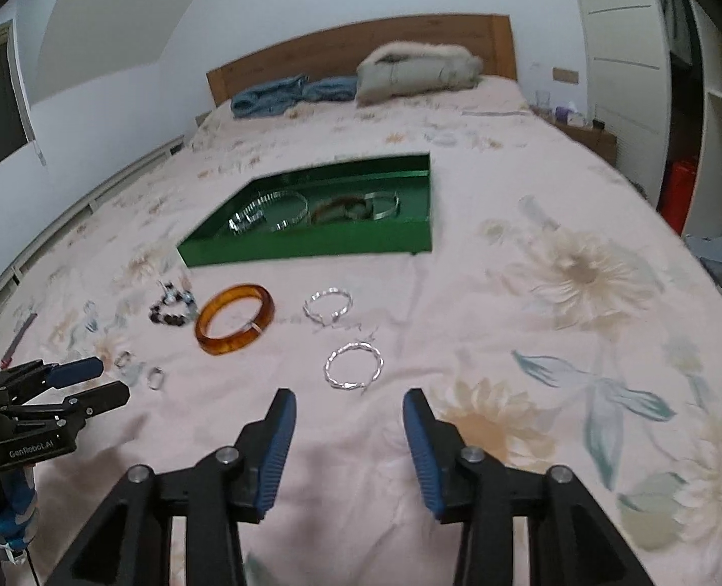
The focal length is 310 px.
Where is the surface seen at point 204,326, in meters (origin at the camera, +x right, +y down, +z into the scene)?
(-0.140, 0.028, 0.253)

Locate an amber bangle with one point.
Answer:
(235,325)

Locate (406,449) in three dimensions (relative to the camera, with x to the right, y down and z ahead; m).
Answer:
(0.024, 0.082, 0.146)

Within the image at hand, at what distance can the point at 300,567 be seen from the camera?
0.11 m

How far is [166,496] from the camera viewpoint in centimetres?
5.2

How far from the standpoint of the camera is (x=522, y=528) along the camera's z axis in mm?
94

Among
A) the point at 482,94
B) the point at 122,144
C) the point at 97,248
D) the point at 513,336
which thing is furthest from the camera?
the point at 122,144

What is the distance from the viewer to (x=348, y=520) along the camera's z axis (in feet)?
0.41

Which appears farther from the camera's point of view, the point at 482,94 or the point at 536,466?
the point at 482,94

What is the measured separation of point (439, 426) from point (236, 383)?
6.53 inches

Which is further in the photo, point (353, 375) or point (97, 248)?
point (97, 248)

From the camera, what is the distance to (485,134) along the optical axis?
2.007ft

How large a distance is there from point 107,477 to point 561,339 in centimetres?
34.8

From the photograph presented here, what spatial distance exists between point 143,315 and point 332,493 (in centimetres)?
29.4

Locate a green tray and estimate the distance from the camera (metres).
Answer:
[304, 245], 0.299 metres

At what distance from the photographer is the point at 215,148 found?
1.22 m

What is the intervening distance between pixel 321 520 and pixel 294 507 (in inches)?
0.67

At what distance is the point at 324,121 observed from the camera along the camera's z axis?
105.2cm

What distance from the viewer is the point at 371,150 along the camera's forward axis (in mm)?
585
